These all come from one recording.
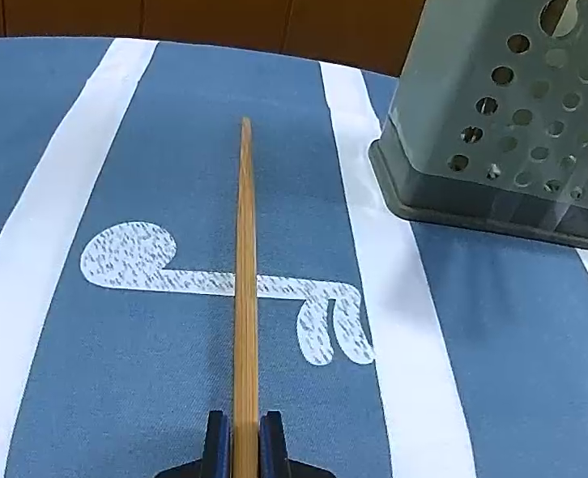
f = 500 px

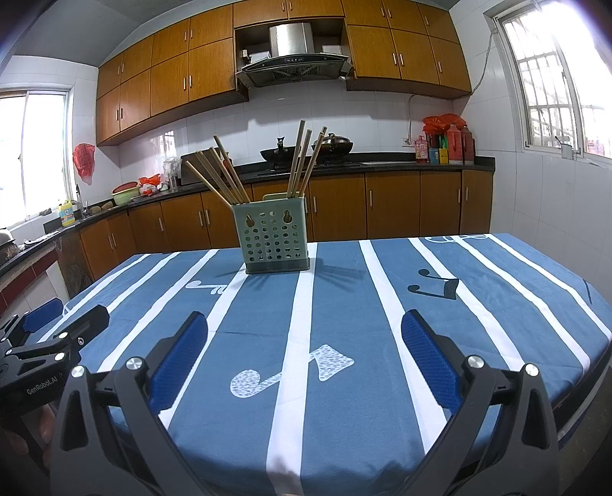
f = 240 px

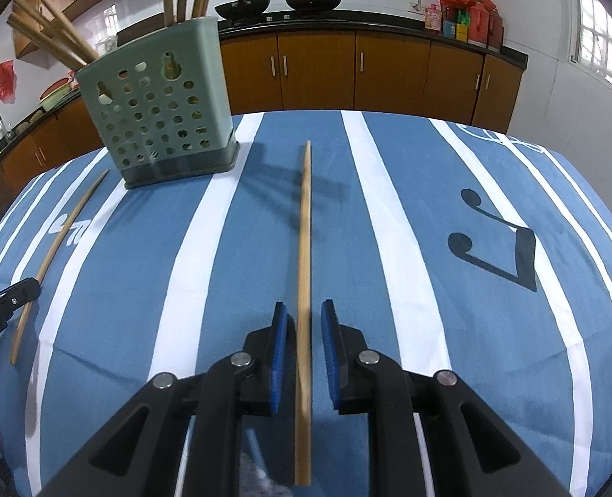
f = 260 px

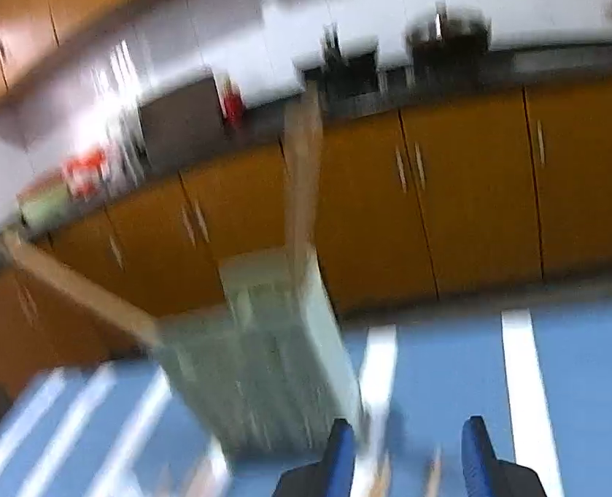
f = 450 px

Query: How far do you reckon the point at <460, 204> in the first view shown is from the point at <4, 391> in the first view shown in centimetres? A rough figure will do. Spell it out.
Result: nineteen centimetres
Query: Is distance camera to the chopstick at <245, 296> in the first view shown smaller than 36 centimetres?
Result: yes
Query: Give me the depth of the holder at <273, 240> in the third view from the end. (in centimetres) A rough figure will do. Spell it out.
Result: forty-four centimetres
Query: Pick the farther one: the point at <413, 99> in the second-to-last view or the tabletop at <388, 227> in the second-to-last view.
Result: the point at <413, 99> in the second-to-last view
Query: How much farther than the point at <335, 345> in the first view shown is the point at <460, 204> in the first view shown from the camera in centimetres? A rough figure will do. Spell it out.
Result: six centimetres
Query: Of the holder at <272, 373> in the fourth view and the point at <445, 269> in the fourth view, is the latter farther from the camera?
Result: yes
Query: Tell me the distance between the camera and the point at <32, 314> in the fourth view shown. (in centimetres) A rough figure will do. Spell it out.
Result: one hundred sixty centimetres
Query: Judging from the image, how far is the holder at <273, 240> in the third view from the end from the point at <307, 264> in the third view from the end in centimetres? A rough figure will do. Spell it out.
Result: eight centimetres
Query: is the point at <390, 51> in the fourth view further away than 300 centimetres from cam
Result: no
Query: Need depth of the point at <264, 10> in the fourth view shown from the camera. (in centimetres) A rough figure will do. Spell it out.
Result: one hundred seventy-six centimetres
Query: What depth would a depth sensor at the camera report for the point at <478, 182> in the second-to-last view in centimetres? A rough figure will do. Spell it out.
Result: twenty-one centimetres
